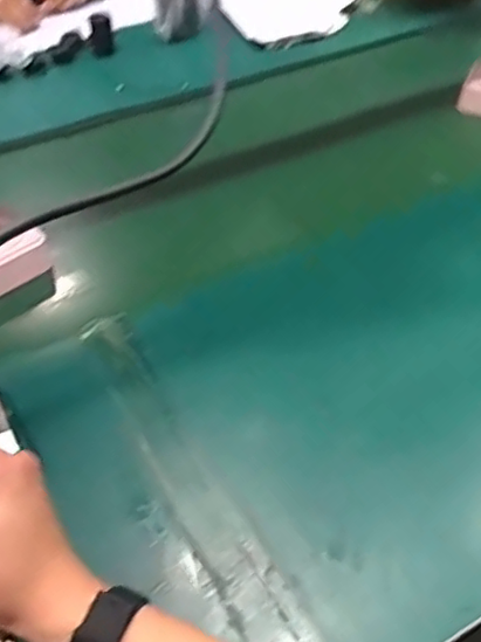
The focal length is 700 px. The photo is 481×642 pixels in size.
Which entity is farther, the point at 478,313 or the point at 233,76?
the point at 233,76

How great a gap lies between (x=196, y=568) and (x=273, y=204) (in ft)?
1.75

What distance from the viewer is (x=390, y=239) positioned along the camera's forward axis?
870 millimetres

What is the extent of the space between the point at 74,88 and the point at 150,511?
759 millimetres

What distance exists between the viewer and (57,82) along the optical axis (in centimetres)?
113.1

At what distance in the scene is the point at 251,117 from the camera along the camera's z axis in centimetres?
112.4

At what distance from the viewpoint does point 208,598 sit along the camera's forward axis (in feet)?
1.81

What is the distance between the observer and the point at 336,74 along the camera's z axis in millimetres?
1172

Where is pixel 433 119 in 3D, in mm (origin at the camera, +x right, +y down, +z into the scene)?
(289, -301, 1043)

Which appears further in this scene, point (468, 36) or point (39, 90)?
point (468, 36)

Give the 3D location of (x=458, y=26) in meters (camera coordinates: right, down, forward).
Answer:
(0.393, -0.532, 1.263)

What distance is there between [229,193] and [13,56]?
47.6cm

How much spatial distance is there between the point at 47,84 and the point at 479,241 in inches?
28.33

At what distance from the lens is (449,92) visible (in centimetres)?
108.0

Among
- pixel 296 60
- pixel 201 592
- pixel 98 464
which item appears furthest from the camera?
pixel 296 60

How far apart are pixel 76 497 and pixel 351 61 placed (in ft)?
2.92

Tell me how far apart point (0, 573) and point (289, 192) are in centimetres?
69.9

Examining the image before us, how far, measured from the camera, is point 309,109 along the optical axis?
1.16 m

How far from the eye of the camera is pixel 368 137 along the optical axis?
99.2 centimetres

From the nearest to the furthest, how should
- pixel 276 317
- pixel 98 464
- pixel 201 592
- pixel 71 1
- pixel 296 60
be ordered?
pixel 201 592 → pixel 98 464 → pixel 276 317 → pixel 296 60 → pixel 71 1

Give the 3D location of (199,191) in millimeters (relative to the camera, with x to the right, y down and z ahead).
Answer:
(-54, -171, 921)

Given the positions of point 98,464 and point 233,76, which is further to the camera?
point 233,76

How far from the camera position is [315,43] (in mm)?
1197
